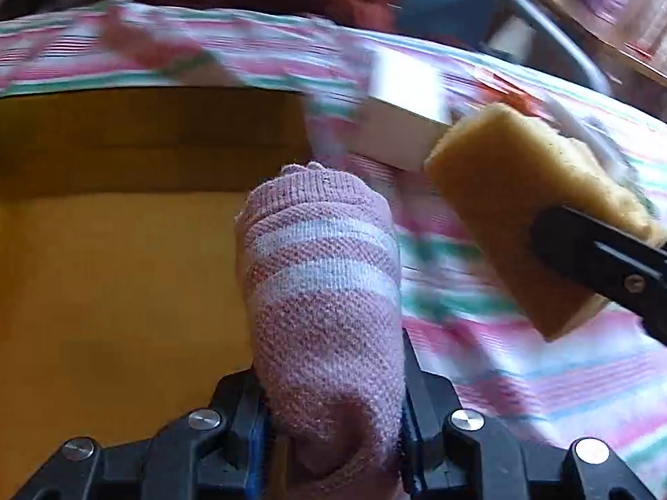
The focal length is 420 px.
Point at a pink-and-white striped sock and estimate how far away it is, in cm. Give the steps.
Position in the image: (318, 270)
Opposite edges: (253, 341), (400, 334)
Span in the image = sqrt((400 - 253)**2 + (341 - 334)**2) = 147 px
Real span ~ 3.4 cm
Depth = focal length * real span / span in the image = 420 * 3.4 / 147 = 9.7 cm
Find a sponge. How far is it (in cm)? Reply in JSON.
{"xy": [500, 165], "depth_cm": 13.8}
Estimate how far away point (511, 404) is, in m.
0.215
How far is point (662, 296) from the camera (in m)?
0.091
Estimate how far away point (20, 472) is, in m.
0.137
